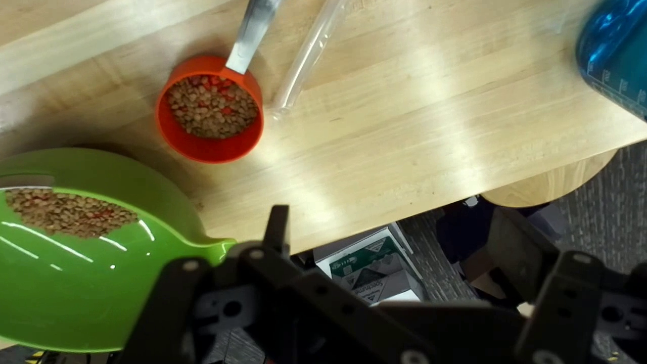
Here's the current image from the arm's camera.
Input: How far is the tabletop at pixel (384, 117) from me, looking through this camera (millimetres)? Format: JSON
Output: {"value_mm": 318}
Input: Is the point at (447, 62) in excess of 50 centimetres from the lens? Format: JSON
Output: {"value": false}
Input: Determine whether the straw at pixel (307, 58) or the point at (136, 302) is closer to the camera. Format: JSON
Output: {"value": "straw at pixel (307, 58)"}
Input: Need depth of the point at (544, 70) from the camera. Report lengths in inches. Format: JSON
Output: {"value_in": 12.2}
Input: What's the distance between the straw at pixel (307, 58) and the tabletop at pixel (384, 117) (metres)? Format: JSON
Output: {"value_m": 0.086}
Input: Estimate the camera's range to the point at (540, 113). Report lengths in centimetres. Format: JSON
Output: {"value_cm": 33.8}
